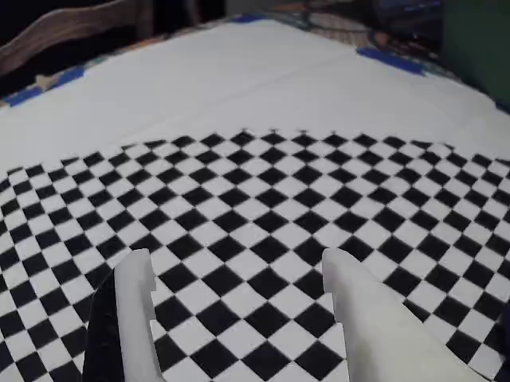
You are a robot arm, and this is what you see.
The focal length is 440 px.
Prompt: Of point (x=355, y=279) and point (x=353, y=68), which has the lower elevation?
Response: point (x=353, y=68)

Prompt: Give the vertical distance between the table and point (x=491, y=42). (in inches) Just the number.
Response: 2.9

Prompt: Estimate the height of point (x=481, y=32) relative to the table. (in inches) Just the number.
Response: 3.1

